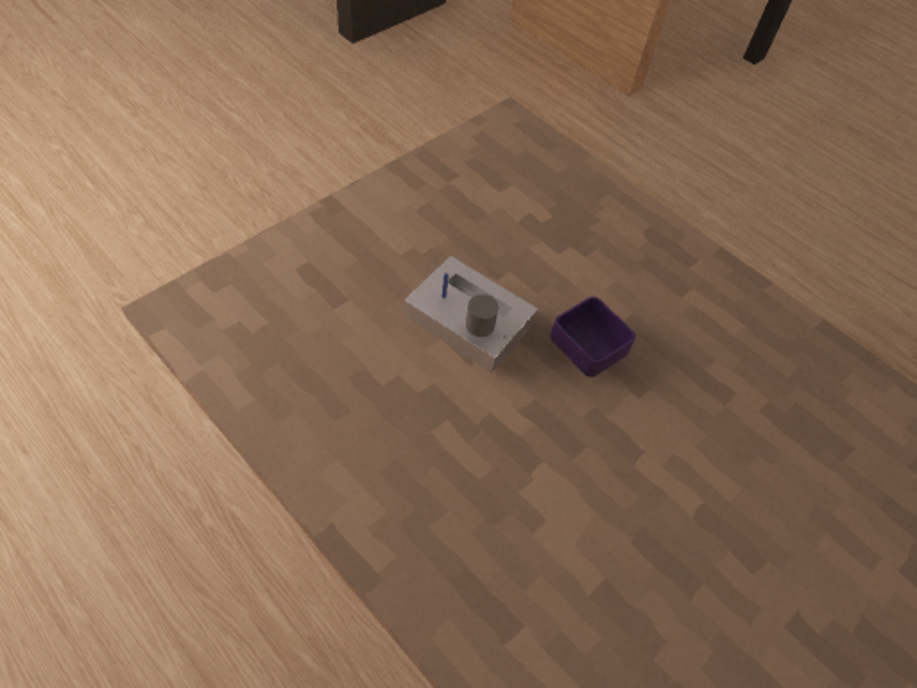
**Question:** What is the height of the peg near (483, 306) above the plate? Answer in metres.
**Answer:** 0.05

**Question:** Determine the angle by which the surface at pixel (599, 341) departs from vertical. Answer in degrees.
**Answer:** 90

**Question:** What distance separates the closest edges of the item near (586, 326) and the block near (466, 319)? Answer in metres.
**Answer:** 0.03

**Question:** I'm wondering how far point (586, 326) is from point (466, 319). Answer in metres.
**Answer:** 0.21

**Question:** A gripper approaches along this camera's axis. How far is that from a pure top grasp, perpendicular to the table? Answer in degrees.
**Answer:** 35

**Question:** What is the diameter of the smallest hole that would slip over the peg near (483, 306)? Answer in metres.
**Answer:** 0.05

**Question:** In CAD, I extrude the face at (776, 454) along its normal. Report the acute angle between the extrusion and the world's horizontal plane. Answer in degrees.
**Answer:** 90

